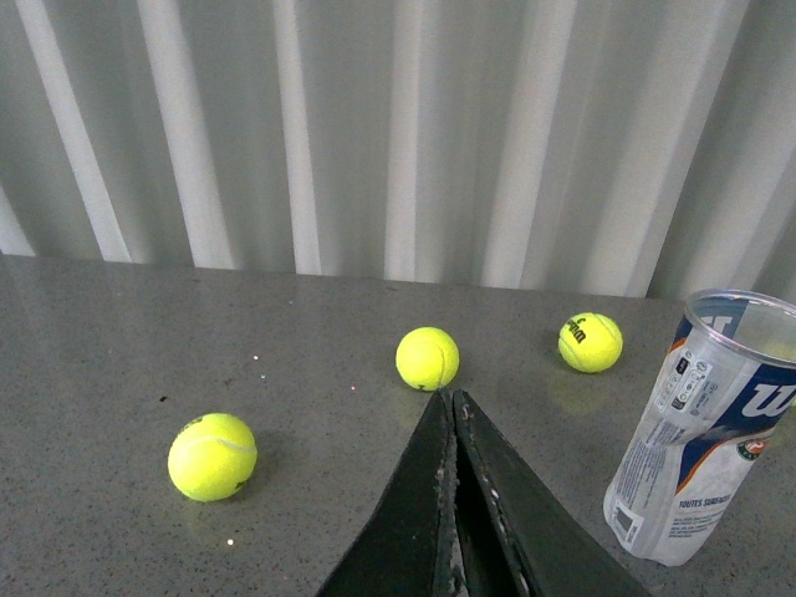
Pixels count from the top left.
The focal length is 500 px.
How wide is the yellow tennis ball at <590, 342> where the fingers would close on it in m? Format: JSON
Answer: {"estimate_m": 0.068}
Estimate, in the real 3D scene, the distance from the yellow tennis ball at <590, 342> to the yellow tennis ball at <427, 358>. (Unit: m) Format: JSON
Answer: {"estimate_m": 0.187}
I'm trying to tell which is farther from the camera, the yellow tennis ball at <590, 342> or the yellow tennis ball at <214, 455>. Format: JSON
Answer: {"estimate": "yellow tennis ball at <590, 342>"}
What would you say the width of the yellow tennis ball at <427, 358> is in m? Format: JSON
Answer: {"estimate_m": 0.065}
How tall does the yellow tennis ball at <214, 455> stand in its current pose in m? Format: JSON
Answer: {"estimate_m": 0.065}
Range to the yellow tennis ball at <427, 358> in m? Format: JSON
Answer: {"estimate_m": 0.504}
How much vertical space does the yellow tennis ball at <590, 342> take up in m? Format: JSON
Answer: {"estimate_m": 0.062}
